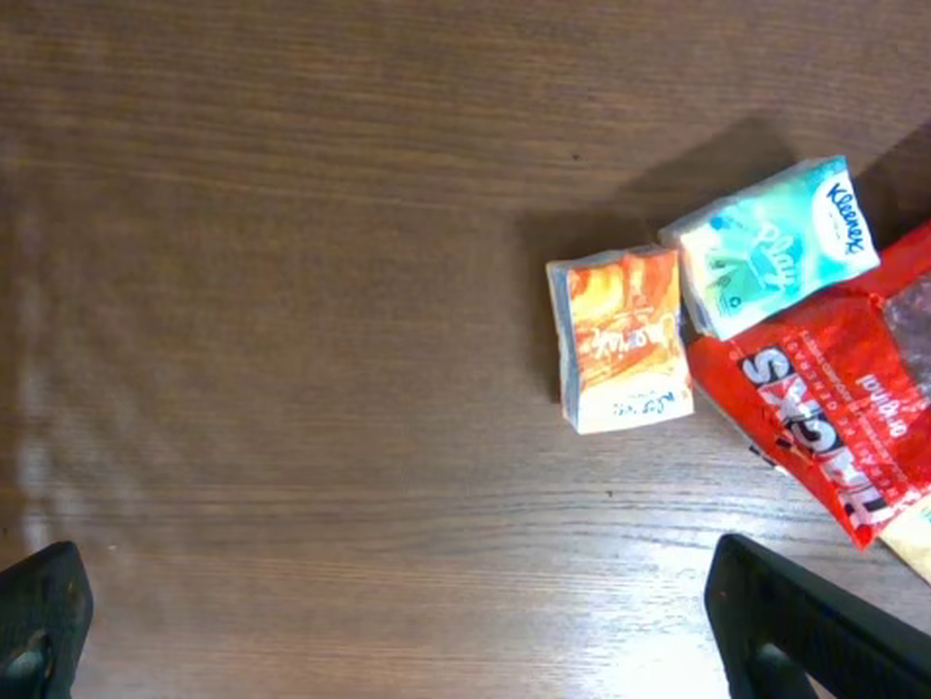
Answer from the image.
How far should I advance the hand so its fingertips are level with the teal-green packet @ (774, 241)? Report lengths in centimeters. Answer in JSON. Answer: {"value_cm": 18.4}
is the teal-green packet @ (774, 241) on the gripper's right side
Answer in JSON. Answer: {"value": true}
